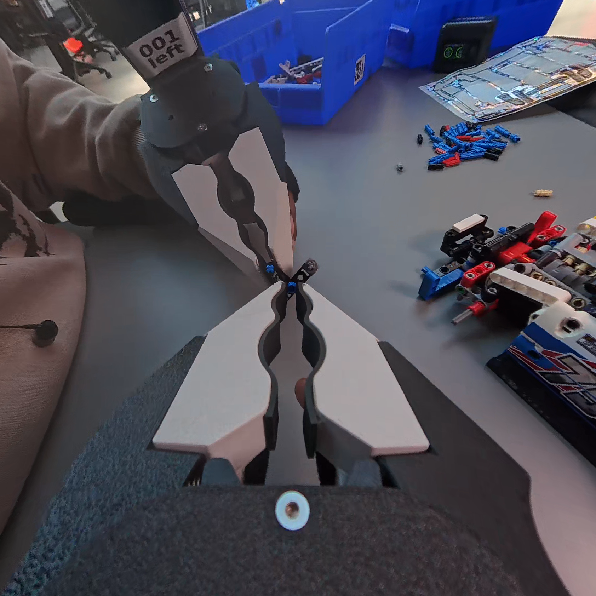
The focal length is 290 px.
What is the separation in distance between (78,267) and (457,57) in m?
0.61

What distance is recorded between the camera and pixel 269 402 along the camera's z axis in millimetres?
72

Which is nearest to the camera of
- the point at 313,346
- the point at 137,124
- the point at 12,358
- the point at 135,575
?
the point at 135,575

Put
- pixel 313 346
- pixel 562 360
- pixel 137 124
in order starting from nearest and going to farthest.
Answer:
pixel 313 346 → pixel 562 360 → pixel 137 124

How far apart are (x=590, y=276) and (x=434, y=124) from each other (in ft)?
0.98

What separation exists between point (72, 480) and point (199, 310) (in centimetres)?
18.2

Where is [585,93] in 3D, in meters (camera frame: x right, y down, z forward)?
(0.372, -0.262, 0.385)

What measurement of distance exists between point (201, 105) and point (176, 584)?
223mm

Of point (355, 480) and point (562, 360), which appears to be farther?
point (562, 360)

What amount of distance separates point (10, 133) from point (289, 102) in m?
0.31

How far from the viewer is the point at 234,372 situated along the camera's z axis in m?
0.08

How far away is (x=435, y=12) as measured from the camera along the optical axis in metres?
0.47

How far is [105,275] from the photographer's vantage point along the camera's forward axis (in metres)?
0.27

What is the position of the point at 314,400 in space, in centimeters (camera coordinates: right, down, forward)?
(0.4, 2.7, 7.3)

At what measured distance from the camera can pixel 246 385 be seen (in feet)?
0.25

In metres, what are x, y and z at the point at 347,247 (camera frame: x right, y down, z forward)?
(0.044, -0.045, 0.258)

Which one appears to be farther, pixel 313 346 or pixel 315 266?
pixel 315 266

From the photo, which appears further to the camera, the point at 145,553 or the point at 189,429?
the point at 189,429

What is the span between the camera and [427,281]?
0.652 ft

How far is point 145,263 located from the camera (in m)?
0.28

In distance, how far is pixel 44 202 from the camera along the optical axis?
1.053 feet

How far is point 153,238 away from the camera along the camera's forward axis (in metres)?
0.30
